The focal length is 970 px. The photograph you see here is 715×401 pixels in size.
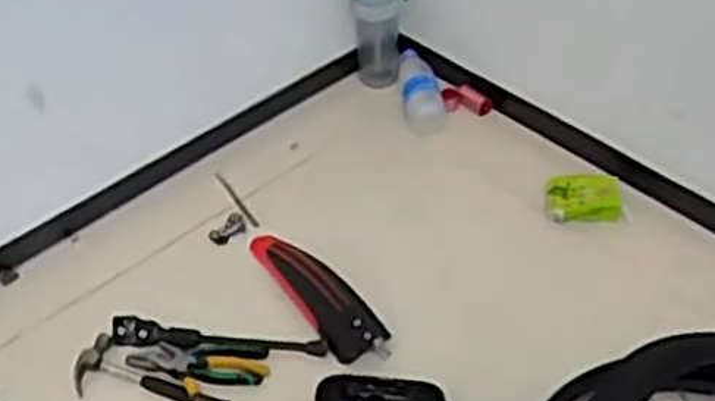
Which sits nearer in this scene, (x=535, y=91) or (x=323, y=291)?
(x=323, y=291)

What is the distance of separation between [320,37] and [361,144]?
0.235 meters

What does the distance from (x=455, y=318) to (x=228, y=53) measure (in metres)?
0.607

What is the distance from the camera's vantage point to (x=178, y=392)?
1.276m

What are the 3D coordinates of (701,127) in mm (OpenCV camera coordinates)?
(494, -106, 1406)

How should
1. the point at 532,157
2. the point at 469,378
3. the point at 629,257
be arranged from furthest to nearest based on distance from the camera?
the point at 532,157 > the point at 629,257 > the point at 469,378

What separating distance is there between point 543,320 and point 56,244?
2.482 feet

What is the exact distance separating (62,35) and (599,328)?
895 mm

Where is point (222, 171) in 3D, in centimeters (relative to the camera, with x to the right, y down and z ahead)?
(-22.7, -4.9, 161.9)

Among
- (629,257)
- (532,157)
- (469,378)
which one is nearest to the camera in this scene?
(469,378)

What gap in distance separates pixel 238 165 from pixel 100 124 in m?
0.240

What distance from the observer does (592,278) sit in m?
1.450

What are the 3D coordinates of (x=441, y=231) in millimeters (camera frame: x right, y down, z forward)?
(130, 48, 1504)

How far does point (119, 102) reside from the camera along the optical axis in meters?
1.515

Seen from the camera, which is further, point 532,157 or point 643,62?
point 532,157

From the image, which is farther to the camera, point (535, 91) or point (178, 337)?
point (535, 91)

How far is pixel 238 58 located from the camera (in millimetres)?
1660

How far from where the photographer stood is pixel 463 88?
1736mm

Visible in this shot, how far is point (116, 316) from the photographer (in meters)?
1.332

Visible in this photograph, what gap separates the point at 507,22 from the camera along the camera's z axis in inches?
71.48

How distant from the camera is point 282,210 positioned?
59.95 inches

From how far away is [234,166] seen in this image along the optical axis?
162.2 cm

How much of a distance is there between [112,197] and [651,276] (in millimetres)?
840
